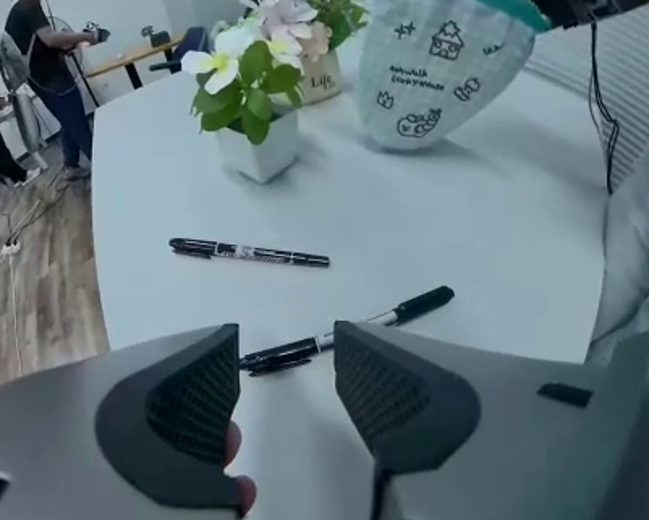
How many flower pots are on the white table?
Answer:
Two flower pots
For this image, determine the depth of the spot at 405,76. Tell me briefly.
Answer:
Close to 16.9 cm.
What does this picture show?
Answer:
A gripper reaches over a white table with black pens or markers, flowers in pots and a pale item with line drawings on it, while someone stands in the background.
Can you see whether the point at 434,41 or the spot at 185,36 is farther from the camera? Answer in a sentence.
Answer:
It would be the spot at 185,36.
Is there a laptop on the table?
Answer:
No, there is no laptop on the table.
